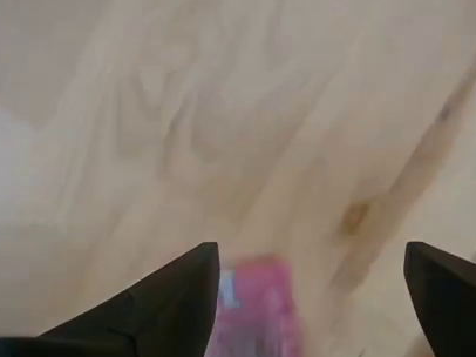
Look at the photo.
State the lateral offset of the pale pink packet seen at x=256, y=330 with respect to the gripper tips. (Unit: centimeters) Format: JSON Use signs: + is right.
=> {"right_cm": -2.0}
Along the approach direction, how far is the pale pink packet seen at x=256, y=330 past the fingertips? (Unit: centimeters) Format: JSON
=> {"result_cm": 4.4}
